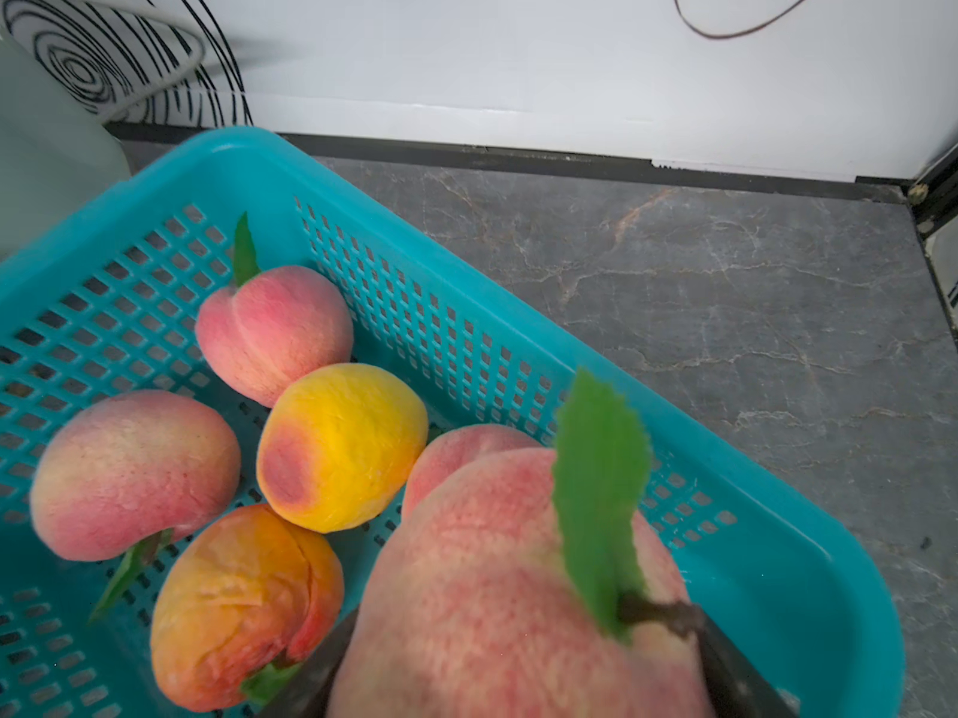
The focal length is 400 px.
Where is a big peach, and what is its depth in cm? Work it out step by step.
Position in the image: (139, 469)
Edges: (111, 397), (150, 535)
Apparent size = √((150 − 111)² + (535 − 397)²) = 143 px
Real size ≈ 6.4 cm
Depth = focal length × real size ÷ apparent size = 400 × 6.4 ÷ 143 = 17.9 cm
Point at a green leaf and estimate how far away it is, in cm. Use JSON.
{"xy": [246, 270], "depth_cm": 20.9}
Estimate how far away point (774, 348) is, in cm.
27.7
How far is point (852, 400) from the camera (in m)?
0.263
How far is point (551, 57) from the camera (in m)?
0.325
